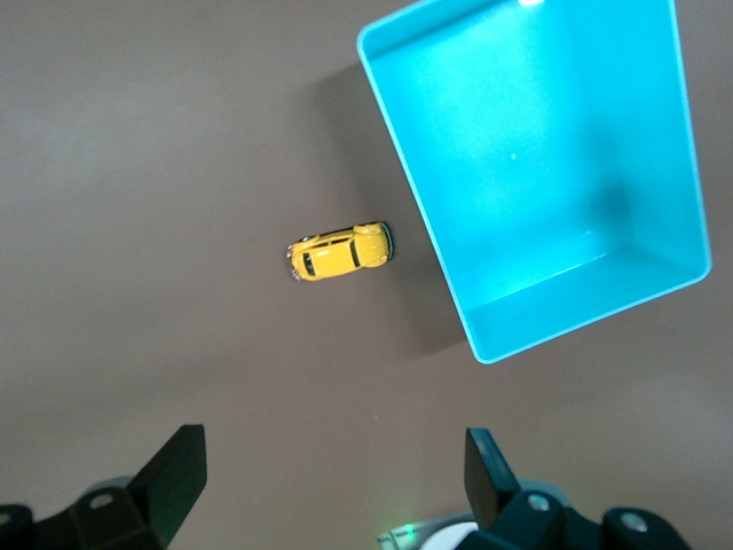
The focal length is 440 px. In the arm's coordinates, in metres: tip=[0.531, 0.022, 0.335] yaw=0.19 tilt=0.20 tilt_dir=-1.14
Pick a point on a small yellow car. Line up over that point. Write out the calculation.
Small yellow car: pixel (345, 251)
Going straight down, the gripper lands at: (340, 242)
Gap right in the picture ≈ 0.004 m
Gap up in the picture ≈ -0.009 m
Picture right, in the arm's axes = (cos(yaw), sin(yaw)) = (cos(0.19), sin(0.19)) = (0.982, 0.189)
Picture up, in the arm's axes = (-sin(yaw), cos(yaw)) = (-0.189, 0.982)
Move = gap right × picture right + gap up × picture up = 0.004 × (0.982, 0.189) + (-0.009) × (-0.189, 0.982) = (0.006, -0.008) m
Goal = tip + move = (0.531, 0.022) + (0.006, -0.008) = (0.537, 0.014) m
Distance to move = √(0.006² + (-0.008)²) = 0.010 m
Lined up already (within 0.02 m)? 0.010 < 0.02, so yes
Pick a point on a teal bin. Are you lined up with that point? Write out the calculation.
Teal bin: pixel (538, 115)
Going straight down, the gripper lands at: (340, 242)
Gap right in the picture ≈ 0.213 m
Gap up in the picture ≈ 0.126 m
Picture right, in the arm's axes = (cos(yaw), sin(yaw)) = (cos(0.19), sin(0.19)) = (0.982, 0.189)
Picture up, in the arm's axes = (-sin(yaw), cos(yaw)) = (-0.189, 0.982)
Move = gap right × picture right + gap up × picture up = 0.213 × (0.982, 0.189) + 0.126 × (-0.189, 0.982) = (0.185, 0.164) m
Goal = tip + move = (0.531, 0.022) + (0.185, 0.164) = (0.716, 0.186) m
Distance to move = √(0.185² + 0.164²) = 0.247 m
Lined up (within 0.02 m)? 0.247 ≥ 0.02, so no
